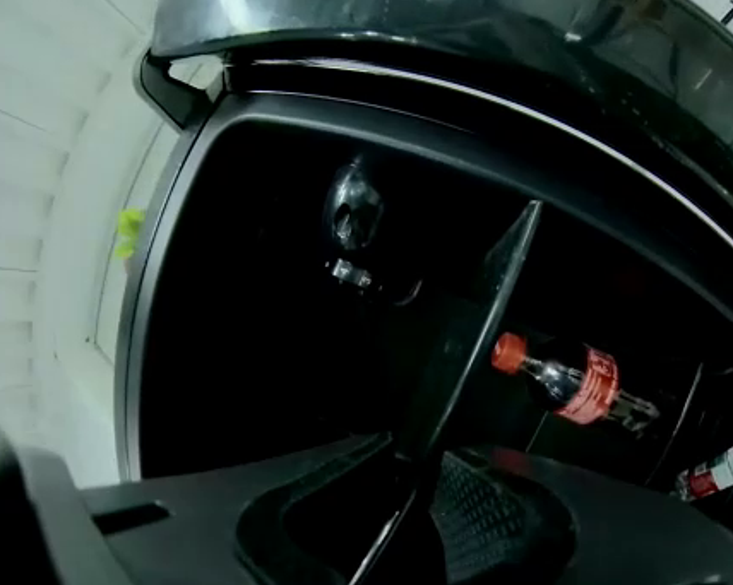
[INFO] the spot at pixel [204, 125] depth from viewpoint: 0.117 m
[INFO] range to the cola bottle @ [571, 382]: 0.142 m
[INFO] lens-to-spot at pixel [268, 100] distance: 0.105 m
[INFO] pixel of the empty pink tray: not in view
